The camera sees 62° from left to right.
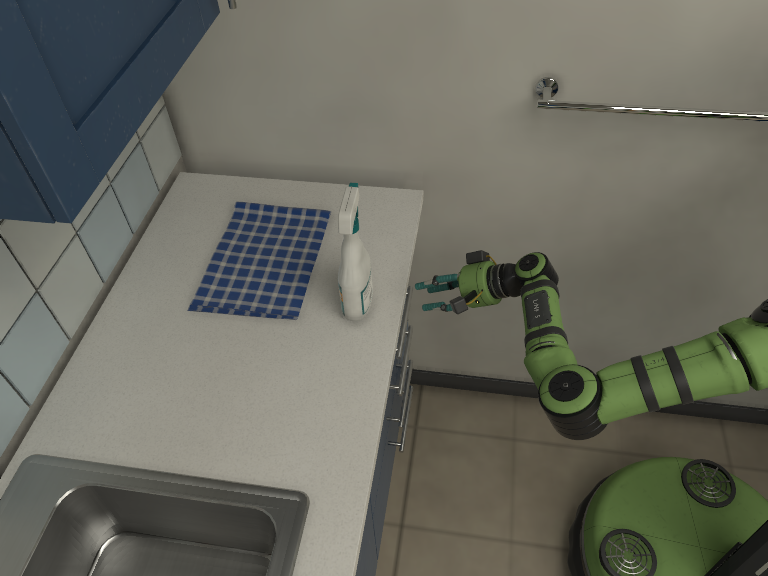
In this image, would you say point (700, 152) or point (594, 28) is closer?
point (594, 28)

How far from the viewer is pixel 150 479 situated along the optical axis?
1073mm

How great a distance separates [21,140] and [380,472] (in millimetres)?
1176

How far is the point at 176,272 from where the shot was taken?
139.4 cm

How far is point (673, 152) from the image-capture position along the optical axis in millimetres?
1421

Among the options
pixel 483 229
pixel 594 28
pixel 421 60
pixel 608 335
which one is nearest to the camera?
pixel 594 28

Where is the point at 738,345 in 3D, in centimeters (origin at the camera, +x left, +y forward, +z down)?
(-46.0, 83.5, 7.5)

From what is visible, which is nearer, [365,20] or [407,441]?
[365,20]

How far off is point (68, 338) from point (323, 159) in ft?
2.329

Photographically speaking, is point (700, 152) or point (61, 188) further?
point (700, 152)

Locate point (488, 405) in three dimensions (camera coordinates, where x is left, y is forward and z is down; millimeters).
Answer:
(-356, 2189, 400)

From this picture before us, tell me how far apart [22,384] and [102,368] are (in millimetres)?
142

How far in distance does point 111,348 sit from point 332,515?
56.7 centimetres

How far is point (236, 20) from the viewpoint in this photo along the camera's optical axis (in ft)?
4.435

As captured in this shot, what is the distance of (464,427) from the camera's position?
2137 millimetres

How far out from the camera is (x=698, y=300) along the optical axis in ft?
5.732

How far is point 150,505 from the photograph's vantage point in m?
1.093

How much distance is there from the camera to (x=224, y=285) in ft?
4.457

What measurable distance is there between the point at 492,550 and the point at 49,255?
4.659 feet

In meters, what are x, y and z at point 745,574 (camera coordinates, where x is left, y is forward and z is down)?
(-0.787, 1.400, 0.624)

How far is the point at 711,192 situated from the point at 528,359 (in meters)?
0.786

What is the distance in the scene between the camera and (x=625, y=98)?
1.344 meters

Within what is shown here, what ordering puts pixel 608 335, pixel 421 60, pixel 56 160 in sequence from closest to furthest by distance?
pixel 56 160 → pixel 421 60 → pixel 608 335
